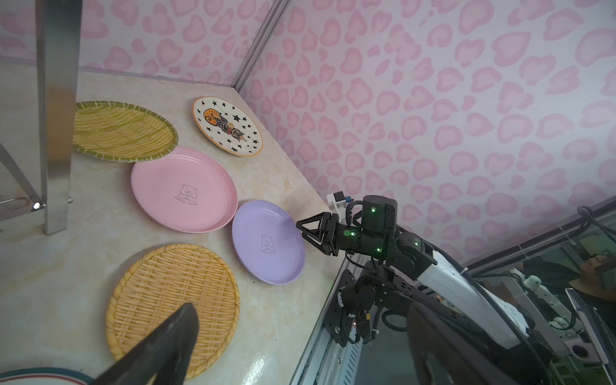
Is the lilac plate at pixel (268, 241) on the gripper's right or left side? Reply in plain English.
It's left for the lilac plate at pixel (268, 241).
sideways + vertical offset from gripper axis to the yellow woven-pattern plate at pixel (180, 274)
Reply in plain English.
It's 0.194 m to the left and 0.181 m down in the gripper's frame.
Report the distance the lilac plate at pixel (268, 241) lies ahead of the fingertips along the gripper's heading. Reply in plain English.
Approx. 0.351 m.
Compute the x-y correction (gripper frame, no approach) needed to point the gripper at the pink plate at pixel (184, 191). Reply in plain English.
In the gripper frame, pointing the fingers straight at the pink plate at pixel (184, 191) calls for a shift of 0.239 m to the left and 0.111 m down.
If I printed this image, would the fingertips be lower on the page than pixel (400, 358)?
No.
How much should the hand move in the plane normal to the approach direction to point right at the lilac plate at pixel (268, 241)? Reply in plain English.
Aligning the claw with the lilac plate at pixel (268, 241) in the end effector's frame takes 0.079 m to the left and 0.245 m down.
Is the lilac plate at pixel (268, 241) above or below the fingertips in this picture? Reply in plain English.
In the picture, the lilac plate at pixel (268, 241) is above the fingertips.
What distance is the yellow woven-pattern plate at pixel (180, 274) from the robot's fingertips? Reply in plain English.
Around 0.328 m, I'd say.
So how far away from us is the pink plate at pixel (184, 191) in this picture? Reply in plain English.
Around 0.444 m.
